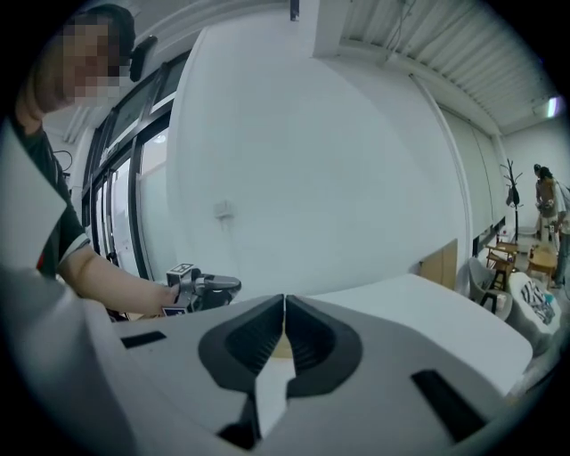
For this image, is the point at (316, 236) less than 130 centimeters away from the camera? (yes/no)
Yes
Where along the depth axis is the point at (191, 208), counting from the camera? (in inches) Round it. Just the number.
27
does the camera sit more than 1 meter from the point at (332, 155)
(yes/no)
No
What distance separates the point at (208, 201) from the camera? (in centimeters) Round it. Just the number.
68
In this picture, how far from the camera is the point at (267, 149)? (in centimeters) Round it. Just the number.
66
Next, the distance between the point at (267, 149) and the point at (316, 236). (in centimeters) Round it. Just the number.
53
